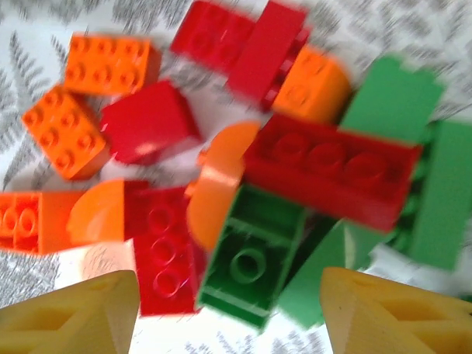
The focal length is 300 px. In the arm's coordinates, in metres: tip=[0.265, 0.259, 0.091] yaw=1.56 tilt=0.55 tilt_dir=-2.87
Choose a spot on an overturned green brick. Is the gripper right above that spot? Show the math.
Overturned green brick: at (251, 265)
Going straight down, the gripper lands at: (243, 257)
Gap right in the image: about 0.003 m
Gap up in the image: about -0.004 m
Image right, in the arm's axes = (cos(yaw), sin(yaw)) = (cos(1.56), sin(1.56)) = (0.011, 1.000)
Image up, in the arm's axes = (-sin(yaw), cos(yaw)) = (-1.000, 0.011)
Move = gap right * image right + gap up * image up = 0.003 * (0.011, 1.000) + (-0.004) * (-1.000, 0.011) = (0.004, 0.003) m
Goal = tip + move = (0.265, 0.259) + (0.004, 0.003) = (0.269, 0.262) m
Distance to move = sqrt(0.004^2 + 0.003^2) = 0.005 m
Lined up (within 0.02 m)? 0.005 < 0.02, so yes
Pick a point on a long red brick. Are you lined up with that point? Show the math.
Long red brick: at (332, 168)
Going straight down, the gripper lands at: (243, 257)
Gap right in the image: about 0.038 m
Gap up in the image: about 0.036 m
Image right, in the arm's axes = (cos(yaw), sin(yaw)) = (cos(1.56), sin(1.56)) = (0.011, 1.000)
Image up, in the arm's axes = (-sin(yaw), cos(yaw)) = (-1.000, 0.011)
Move = gap right * image right + gap up * image up = 0.038 * (0.011, 1.000) + 0.036 * (-1.000, 0.011) = (-0.036, 0.038) m
Goal = tip + move = (0.265, 0.259) + (-0.036, 0.038) = (0.229, 0.297) m
Distance to move = sqrt((-0.036)^2 + 0.038^2) = 0.052 m
Lined up (within 0.02 m)? 0.052 >= 0.02, so no
